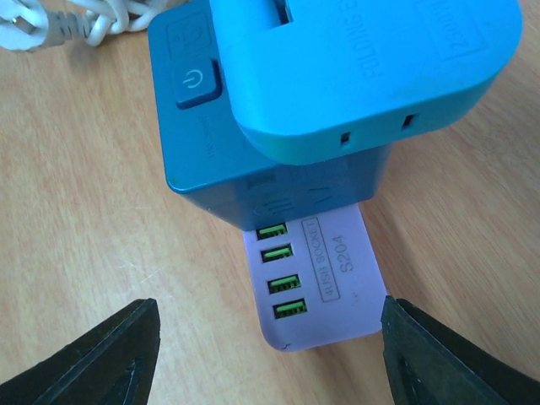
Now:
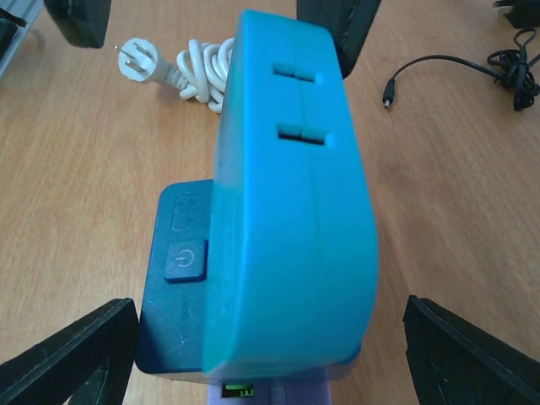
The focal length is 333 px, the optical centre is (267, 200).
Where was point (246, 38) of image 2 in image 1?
moved
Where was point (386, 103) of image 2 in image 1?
out of view
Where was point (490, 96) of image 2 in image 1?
out of view
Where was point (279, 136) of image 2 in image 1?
moved
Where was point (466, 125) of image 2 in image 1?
out of view
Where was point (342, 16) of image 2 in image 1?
moved
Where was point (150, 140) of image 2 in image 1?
[31, 75]
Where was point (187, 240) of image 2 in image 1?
moved
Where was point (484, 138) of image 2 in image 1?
out of view
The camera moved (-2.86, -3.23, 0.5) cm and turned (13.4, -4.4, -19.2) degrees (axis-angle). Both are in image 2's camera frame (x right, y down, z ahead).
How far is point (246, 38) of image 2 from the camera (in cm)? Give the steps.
Same point in image 1: it moved, so can't triangulate
Estimated depth ≈ 5.8 cm
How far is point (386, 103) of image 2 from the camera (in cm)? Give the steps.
Same point in image 1: out of view, so can't triangulate
Estimated depth ≈ 25.2 cm
